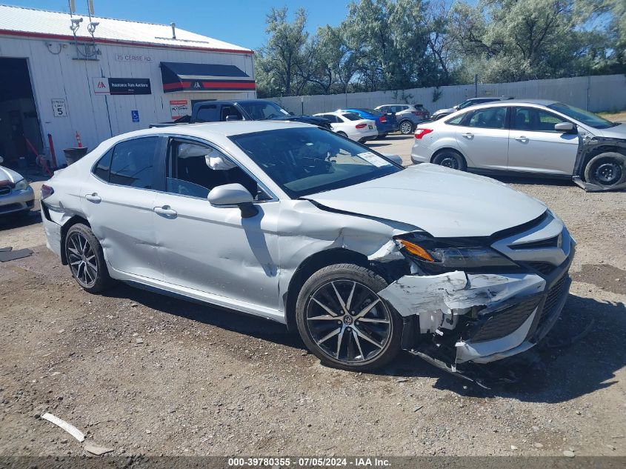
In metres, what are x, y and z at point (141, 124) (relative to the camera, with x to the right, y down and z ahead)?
(-7.20, -4.59, 21.39)

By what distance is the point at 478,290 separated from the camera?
9.62 ft

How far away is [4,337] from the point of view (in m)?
4.40

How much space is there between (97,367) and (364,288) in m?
2.12

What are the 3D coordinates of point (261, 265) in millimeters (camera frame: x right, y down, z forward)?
(-374, 225, 3686)

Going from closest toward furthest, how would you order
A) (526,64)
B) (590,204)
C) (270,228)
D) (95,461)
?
(95,461)
(270,228)
(590,204)
(526,64)

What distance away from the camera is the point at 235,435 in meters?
2.93

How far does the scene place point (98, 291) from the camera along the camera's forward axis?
16.9 ft

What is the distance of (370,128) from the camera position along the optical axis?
21.1 m

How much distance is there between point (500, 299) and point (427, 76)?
41.1m

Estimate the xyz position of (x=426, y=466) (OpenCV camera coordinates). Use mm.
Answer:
(572, 1171, 2578)

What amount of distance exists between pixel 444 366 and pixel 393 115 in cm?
2355

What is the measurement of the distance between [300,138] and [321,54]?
43.6 metres

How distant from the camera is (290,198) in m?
3.62

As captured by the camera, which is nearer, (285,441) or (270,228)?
(285,441)

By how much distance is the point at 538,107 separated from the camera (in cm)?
898

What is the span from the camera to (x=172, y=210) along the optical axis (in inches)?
163

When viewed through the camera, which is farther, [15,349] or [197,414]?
[15,349]

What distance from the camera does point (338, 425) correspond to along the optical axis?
2951 millimetres

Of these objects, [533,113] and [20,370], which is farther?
[533,113]

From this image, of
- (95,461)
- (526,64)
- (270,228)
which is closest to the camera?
(95,461)

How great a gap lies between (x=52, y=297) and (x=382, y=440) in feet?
13.0

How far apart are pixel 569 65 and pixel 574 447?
1598 inches
